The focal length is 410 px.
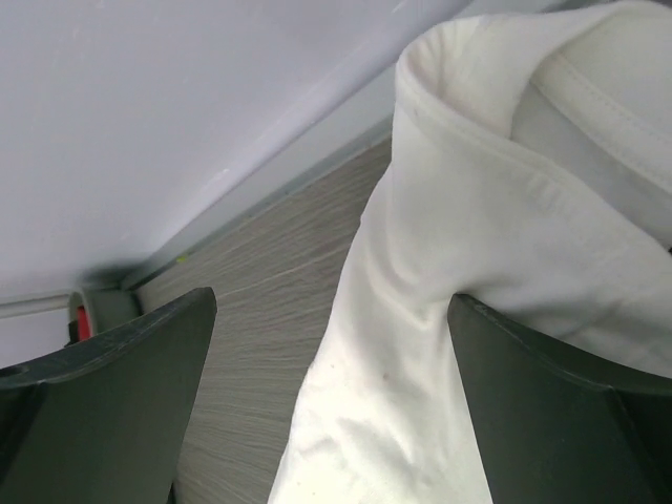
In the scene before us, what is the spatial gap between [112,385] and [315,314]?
14.8 centimetres

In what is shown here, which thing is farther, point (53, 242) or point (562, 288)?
point (53, 242)

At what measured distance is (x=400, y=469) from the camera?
163mm

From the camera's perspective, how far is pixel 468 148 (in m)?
0.132

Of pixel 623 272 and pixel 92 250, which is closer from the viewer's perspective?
pixel 623 272

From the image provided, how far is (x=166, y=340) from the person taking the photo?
108 mm

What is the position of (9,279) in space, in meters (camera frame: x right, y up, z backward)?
(-0.378, -0.033, -0.470)

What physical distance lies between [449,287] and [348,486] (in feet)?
0.353

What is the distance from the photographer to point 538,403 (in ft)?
0.274

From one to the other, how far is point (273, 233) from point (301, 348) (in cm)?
7.1

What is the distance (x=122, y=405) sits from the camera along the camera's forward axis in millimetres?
86

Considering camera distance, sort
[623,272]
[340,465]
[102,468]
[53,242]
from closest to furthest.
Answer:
[102,468], [623,272], [340,465], [53,242]

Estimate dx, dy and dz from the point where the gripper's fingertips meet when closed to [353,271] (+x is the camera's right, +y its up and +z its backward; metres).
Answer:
(0.009, 0.010, -0.019)

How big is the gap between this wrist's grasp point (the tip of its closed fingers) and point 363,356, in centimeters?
3.2

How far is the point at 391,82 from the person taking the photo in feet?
0.567

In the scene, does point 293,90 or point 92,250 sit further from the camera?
point 92,250

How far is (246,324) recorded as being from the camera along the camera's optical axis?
294mm

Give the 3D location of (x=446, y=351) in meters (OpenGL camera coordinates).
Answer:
(0.039, -0.036, -0.147)

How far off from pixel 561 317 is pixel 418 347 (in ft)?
0.174

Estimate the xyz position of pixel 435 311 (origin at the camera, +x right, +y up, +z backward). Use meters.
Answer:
(0.035, -0.021, -0.147)

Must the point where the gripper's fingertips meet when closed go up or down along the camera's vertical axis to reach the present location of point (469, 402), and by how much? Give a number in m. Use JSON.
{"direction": "down", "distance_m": 0.028}

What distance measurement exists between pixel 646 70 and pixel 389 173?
0.264 feet

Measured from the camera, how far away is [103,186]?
0.253 metres

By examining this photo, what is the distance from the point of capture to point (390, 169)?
6.10 inches

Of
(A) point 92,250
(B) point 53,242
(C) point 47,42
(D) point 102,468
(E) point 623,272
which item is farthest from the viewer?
(A) point 92,250

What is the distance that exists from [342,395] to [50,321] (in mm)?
670

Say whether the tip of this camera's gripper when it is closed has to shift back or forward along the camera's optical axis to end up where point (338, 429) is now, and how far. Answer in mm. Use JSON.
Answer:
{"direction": "forward", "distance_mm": 31}
